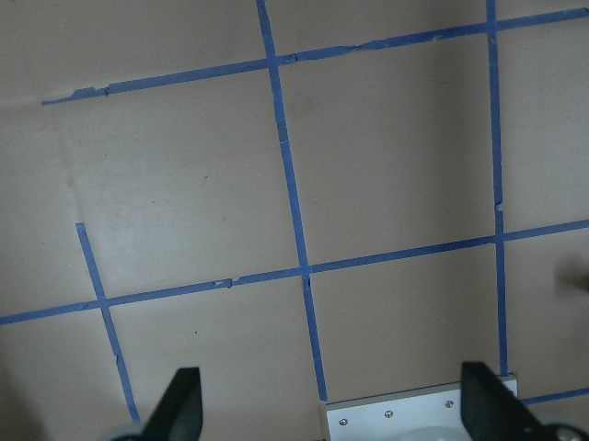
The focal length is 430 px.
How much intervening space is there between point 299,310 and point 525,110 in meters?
0.350

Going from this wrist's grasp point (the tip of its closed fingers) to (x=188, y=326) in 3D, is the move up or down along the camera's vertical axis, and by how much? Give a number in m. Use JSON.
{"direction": "down", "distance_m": 0.073}

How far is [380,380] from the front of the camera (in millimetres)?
559

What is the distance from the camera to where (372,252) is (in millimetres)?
514

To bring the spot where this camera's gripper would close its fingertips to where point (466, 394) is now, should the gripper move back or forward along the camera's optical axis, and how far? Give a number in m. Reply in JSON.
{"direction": "back", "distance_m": 0.019}

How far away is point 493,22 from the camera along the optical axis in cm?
45.5

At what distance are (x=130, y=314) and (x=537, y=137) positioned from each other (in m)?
0.522

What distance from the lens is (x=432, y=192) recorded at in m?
0.499

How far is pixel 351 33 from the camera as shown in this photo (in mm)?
452

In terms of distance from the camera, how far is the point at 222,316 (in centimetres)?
52.7

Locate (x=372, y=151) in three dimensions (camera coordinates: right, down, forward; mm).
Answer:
(86, -79, 484)

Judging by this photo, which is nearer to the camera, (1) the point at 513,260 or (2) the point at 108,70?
(2) the point at 108,70

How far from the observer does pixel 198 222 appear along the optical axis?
0.496 meters

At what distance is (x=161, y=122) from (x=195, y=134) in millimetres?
38

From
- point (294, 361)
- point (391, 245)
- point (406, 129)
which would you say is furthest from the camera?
point (294, 361)

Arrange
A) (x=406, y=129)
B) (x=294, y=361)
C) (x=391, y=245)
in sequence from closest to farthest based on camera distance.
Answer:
(x=406, y=129), (x=391, y=245), (x=294, y=361)

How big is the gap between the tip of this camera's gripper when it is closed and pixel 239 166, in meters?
0.352

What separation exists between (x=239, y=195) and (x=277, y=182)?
46mm

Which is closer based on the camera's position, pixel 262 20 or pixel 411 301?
pixel 262 20

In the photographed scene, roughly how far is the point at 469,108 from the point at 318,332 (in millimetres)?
318

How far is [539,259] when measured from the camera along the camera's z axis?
1.723 feet

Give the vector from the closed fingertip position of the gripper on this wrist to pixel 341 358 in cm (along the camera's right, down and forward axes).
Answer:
(4.6, 12.0, 38.9)

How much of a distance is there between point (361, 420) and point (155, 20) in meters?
0.539

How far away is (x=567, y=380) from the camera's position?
1.875 ft

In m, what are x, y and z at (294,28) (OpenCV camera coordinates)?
(-0.003, -0.202, 0.449)

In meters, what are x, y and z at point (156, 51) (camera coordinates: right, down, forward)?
(-0.146, -0.177, 0.449)

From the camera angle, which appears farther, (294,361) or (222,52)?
(294,361)
